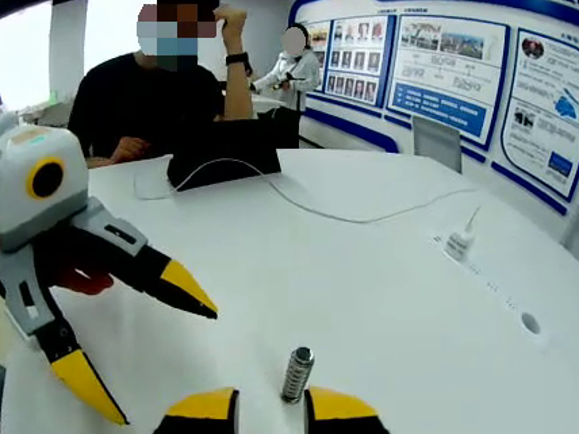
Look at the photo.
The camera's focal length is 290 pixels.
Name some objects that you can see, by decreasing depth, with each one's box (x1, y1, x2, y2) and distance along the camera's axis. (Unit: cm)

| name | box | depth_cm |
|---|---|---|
| blue white poster board | [304, 20, 331, 91] | 298.1 |
| blue white poster board | [323, 15, 391, 107] | 251.9 |
| blue white poster board | [387, 15, 509, 149] | 162.0 |
| gray mesh chair | [413, 116, 461, 173] | 124.7 |
| small white bottle | [445, 207, 480, 262] | 36.1 |
| silver metal spring | [281, 347, 314, 403] | 16.5 |

